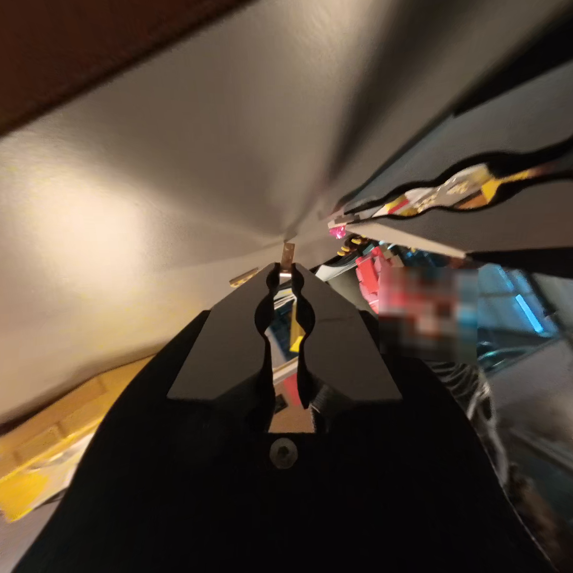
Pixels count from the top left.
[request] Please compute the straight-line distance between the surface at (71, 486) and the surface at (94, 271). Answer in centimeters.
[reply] ~6.2 centimeters
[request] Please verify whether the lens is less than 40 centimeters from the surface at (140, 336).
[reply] Yes
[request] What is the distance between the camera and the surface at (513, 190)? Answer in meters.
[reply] ~0.100 meters
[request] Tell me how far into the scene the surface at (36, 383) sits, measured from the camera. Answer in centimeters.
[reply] ~19.0 centimeters
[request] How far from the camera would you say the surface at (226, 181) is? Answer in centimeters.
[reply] ~7.4 centimeters
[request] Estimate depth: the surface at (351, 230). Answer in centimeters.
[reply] ~14.9 centimeters
